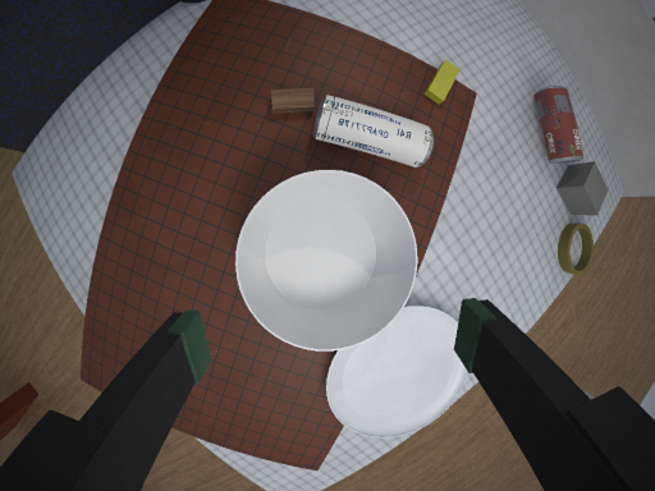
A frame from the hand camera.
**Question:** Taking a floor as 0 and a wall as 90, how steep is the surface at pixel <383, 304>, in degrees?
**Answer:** 79°

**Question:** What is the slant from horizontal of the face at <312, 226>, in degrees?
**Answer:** 0°

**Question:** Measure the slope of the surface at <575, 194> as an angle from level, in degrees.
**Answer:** 90°

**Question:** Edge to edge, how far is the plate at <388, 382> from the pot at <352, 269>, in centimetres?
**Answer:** 2 cm

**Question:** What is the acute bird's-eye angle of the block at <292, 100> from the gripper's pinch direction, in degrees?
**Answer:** 2°

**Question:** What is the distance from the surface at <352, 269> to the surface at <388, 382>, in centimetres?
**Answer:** 17 cm

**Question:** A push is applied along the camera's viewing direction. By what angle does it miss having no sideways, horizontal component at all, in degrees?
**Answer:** 9°

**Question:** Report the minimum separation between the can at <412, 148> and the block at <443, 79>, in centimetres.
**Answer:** 6 cm

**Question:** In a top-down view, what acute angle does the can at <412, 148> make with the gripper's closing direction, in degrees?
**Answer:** 15°

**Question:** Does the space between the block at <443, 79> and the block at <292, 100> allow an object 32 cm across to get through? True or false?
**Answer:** False

